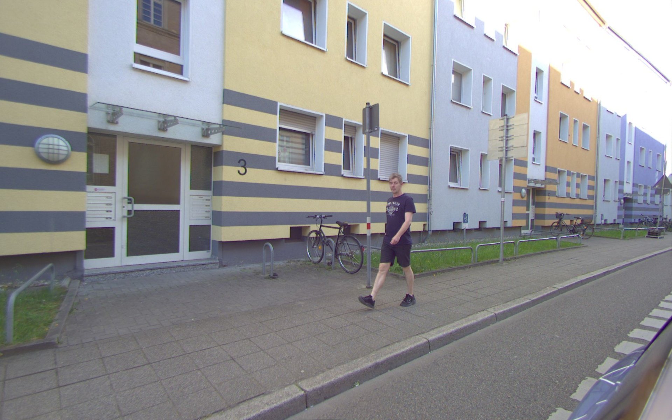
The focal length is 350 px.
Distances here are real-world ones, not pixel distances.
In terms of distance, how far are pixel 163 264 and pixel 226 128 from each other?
2.62 meters

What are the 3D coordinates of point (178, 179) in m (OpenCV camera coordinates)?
(-2.83, -0.48, 6.43)

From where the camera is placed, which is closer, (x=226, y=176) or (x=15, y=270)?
(x=15, y=270)

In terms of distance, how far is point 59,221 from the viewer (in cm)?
492

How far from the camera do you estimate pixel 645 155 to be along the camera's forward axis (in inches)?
1048

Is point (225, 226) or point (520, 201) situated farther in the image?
point (520, 201)

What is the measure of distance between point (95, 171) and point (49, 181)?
79cm

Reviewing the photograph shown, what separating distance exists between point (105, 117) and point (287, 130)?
12.0ft

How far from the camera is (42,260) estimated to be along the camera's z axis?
16.2ft

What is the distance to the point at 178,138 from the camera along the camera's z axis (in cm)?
613

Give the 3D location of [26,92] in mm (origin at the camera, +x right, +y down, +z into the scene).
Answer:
(-4083, -1467, 4657)

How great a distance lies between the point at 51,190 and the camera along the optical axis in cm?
488

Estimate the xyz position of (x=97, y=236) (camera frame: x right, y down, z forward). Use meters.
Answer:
(-3.78, 0.47, 5.61)

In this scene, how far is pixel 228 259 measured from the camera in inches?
267

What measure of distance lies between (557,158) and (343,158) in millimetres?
13819

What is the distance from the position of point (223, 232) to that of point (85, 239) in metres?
2.13

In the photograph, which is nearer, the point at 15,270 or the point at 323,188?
the point at 15,270

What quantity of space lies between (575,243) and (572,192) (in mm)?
7543

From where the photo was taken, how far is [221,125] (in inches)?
226

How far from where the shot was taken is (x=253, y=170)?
273 inches

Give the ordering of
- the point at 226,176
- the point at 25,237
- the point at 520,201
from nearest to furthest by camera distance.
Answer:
1. the point at 25,237
2. the point at 226,176
3. the point at 520,201

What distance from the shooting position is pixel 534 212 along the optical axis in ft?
55.0

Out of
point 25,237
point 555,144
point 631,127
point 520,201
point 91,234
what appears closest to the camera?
point 25,237
